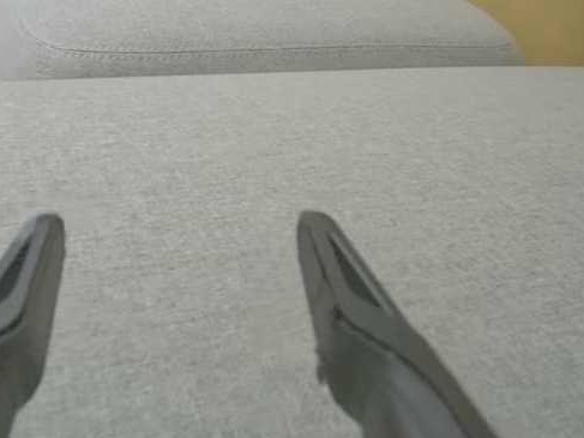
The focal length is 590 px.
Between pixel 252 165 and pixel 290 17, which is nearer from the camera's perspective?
pixel 252 165

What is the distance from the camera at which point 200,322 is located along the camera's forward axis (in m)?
0.161

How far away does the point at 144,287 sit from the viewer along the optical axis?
0.167 meters

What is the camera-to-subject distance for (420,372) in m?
0.077

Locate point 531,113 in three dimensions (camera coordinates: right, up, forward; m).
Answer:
(0.127, 0.057, 0.338)

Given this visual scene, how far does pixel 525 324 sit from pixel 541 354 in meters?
0.011

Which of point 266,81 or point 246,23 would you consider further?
point 246,23

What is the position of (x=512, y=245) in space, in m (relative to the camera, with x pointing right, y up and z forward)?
(0.075, -0.009, 0.220)

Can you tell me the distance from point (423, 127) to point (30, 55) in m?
0.335

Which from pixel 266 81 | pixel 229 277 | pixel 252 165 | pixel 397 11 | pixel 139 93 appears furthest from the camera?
pixel 397 11

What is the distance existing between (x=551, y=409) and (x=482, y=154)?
0.141m

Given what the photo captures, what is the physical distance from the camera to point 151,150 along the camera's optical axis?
0.235 m

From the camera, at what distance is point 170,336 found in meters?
0.154

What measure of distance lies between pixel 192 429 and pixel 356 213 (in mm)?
108

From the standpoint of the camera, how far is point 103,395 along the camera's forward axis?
0.445ft

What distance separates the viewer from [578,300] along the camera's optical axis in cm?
20.1

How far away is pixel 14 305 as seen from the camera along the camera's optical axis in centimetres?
7.6

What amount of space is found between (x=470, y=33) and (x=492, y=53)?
0.031 meters

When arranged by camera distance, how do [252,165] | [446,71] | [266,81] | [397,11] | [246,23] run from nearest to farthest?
[252,165]
[266,81]
[446,71]
[246,23]
[397,11]

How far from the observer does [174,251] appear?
0.182 meters

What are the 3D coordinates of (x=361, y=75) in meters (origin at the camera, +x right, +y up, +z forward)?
(0.043, 0.090, 0.377)

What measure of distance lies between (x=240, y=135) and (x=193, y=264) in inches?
3.78

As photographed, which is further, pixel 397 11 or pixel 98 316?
pixel 397 11
